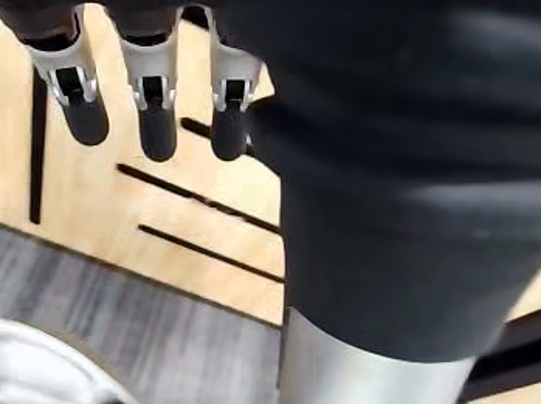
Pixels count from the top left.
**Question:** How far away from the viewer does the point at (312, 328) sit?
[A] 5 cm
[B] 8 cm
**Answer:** [B]

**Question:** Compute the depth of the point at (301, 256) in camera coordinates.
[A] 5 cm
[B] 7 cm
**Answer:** [B]

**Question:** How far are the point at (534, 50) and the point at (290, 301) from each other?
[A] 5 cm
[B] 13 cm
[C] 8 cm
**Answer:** [A]

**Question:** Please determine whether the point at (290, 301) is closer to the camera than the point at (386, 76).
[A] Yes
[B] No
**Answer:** [B]

